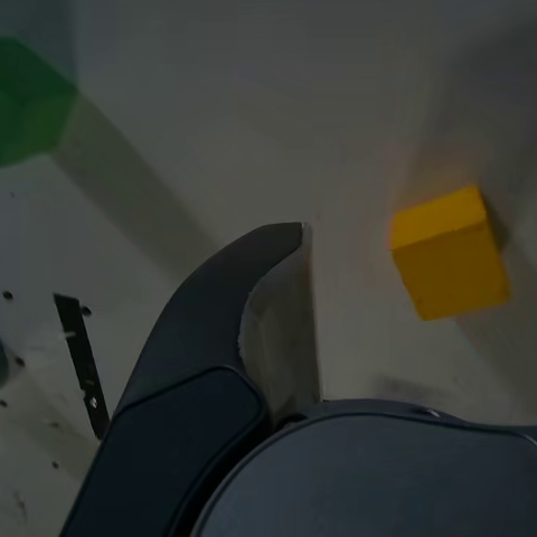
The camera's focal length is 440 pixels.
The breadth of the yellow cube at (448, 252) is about 41 mm.
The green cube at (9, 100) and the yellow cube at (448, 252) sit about 203 mm from each other.
